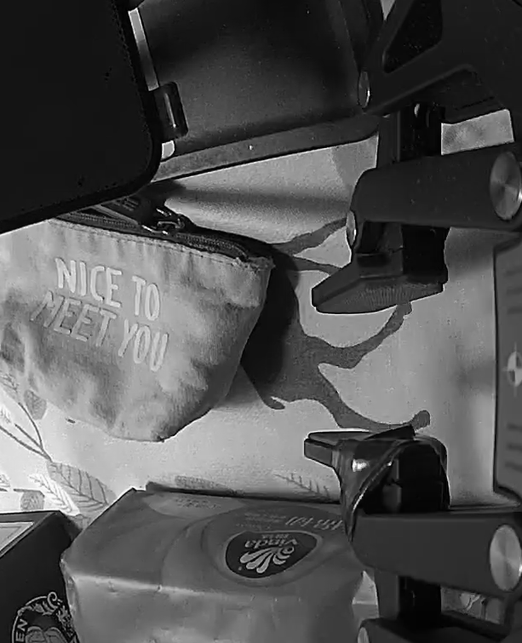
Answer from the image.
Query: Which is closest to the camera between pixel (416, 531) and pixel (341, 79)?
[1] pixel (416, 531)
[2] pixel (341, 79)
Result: 1
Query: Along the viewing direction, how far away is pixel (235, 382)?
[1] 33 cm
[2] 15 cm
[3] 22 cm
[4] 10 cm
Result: 3
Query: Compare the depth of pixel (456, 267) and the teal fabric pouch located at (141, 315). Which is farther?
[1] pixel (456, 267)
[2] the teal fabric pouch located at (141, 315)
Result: 2
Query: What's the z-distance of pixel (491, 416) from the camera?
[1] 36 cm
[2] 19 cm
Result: 2
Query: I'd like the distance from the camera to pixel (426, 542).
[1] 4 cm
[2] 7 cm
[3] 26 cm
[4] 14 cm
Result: 2
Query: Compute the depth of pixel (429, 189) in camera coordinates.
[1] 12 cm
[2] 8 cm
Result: 2
